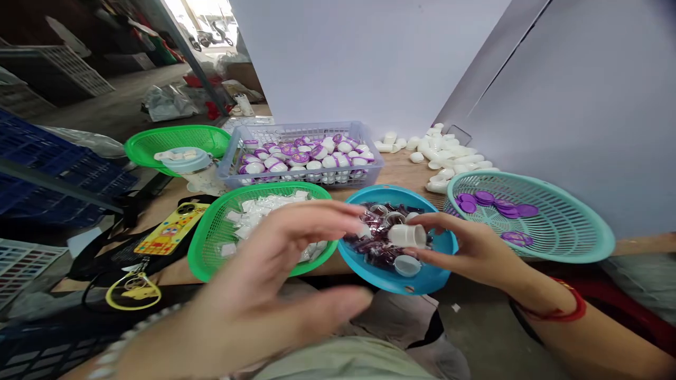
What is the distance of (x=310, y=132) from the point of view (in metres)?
0.588

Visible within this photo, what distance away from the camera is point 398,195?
0.412 meters

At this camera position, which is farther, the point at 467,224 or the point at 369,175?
the point at 369,175

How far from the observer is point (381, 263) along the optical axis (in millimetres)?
336

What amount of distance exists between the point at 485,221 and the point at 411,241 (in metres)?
0.398

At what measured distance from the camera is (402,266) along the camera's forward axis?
31.3 centimetres

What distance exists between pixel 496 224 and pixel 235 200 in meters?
0.685

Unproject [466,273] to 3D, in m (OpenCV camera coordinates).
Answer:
(0.145, 0.120, 0.183)

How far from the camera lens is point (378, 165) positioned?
0.435 metres

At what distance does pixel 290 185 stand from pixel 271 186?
0.051m

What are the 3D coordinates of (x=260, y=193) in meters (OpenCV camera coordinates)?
(-0.195, 0.004, 0.426)

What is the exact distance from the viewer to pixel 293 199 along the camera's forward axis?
0.427 m

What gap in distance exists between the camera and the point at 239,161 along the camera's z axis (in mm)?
500

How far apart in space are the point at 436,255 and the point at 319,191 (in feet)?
0.906

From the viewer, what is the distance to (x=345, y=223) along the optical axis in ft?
0.269

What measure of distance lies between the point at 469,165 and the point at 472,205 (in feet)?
0.701

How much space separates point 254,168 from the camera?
0.424m

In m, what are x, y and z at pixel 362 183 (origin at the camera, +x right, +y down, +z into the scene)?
(0.079, -0.035, 0.514)

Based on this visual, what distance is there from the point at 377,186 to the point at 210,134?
678 millimetres
